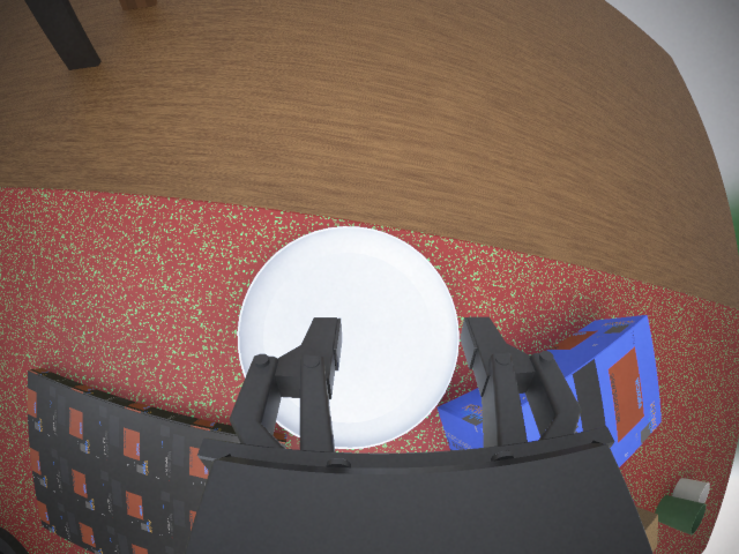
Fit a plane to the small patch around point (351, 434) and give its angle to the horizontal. 28°
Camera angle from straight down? 15°
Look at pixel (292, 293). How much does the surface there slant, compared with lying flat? 0°
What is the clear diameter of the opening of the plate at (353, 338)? 15.8cm
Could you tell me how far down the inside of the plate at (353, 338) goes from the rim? 1.3cm
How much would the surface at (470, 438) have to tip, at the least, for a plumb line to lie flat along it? 0°
